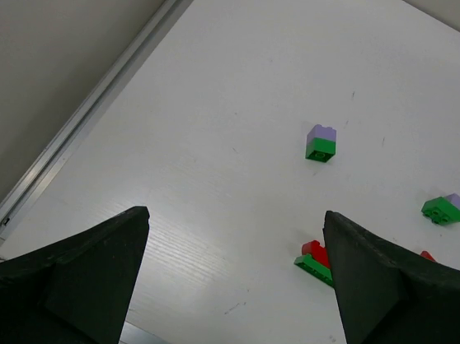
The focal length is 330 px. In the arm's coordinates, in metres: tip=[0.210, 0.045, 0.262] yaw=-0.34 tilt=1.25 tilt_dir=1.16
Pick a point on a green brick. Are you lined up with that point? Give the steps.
Green brick: pixel (319, 149)
Where the gripper would land if it went straight down: (197, 268)
Gap right in the image ≈ 0.150 m
Gap up in the image ≈ 0.155 m
Image right, in the arm's axes = (cos(yaw), sin(yaw)) = (cos(-0.34), sin(-0.34)) = (0.943, -0.333)
Image up, in the arm's axes = (-sin(yaw), cos(yaw)) = (0.333, 0.943)
Move = gap right · image right + gap up · image up = 0.150 · (0.943, -0.333) + 0.155 · (0.333, 0.943) = (0.193, 0.096) m
Target = tip + move = (0.210, 0.045) + (0.193, 0.096) = (0.403, 0.141) m
Distance to move = √(0.193² + 0.096²) = 0.216 m
Lined up (within 0.02 m)? 0.216 ≥ 0.02, so no
